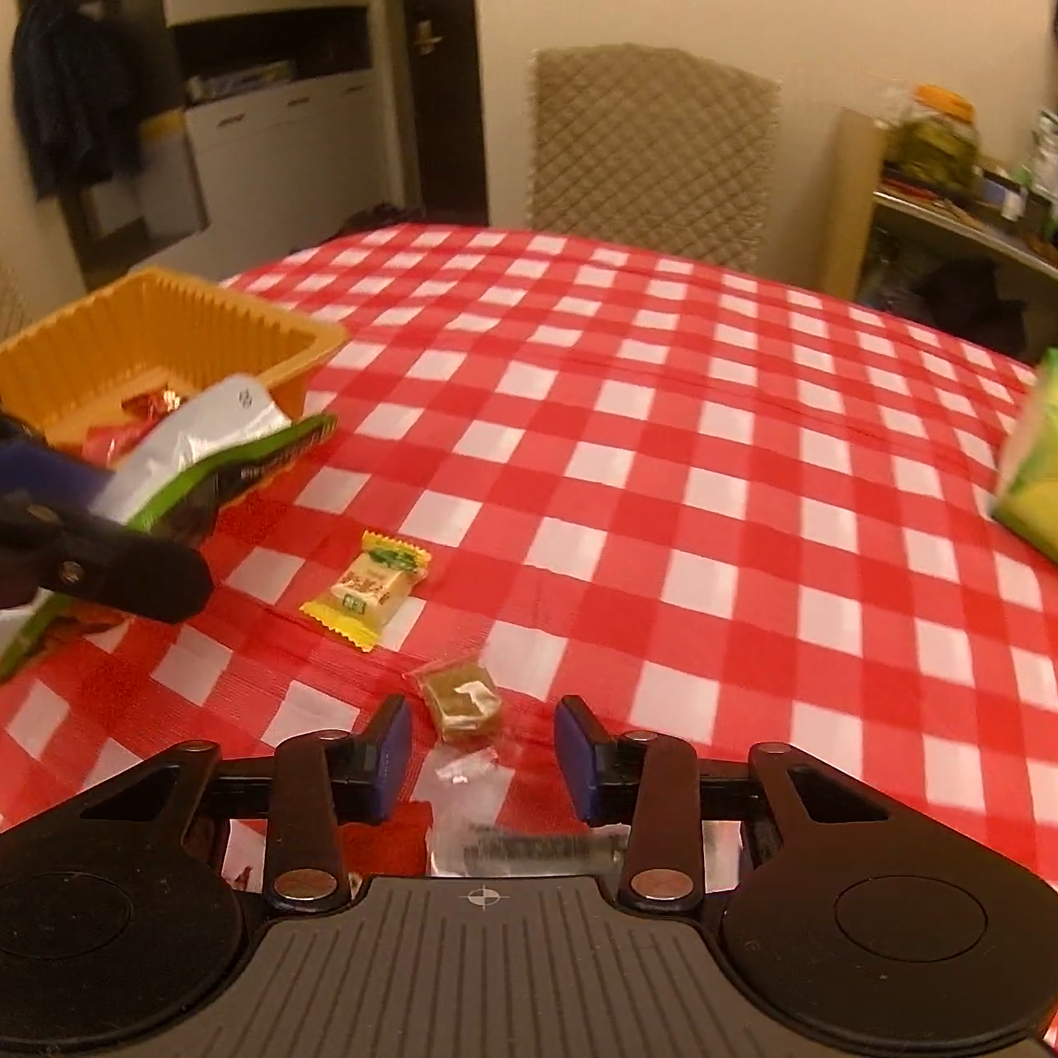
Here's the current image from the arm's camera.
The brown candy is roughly 2 centimeters across.
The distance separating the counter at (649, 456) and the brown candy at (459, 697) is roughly 15 centimeters.
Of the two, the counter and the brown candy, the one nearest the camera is the brown candy.
